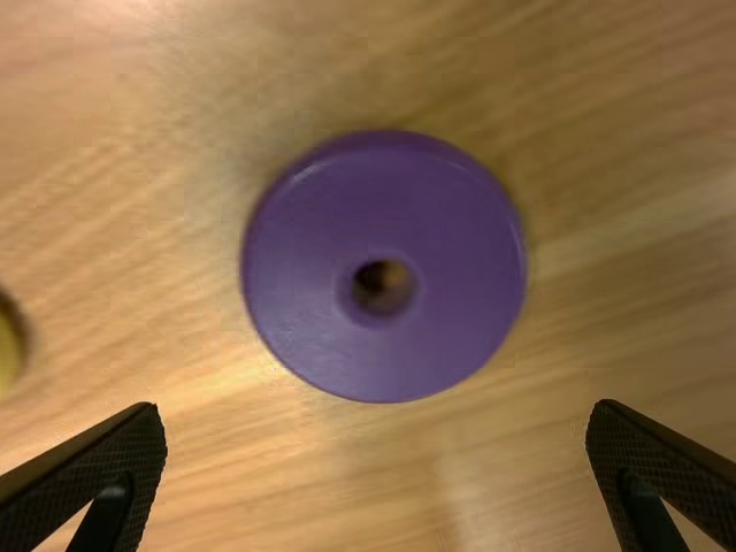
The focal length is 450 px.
At what distance from the camera does the spot at pixel (x=343, y=438) appear?
Answer: The depth is 0.160m.
At what distance from the camera does the spot at pixel (x=544, y=304) appear?
Answer: The depth is 0.139m.
At what distance from the camera does the spot at pixel (x=225, y=127) appear?
Answer: The depth is 0.120m.
At what distance from the camera does the spot at pixel (x=646, y=38) appear?
Answer: The depth is 0.111m.
At what distance from the camera does the spot at pixel (x=435, y=171) appear?
Answer: The depth is 0.105m.
At what distance from the camera does the spot at pixel (x=85, y=182) appear?
Answer: The depth is 0.126m.
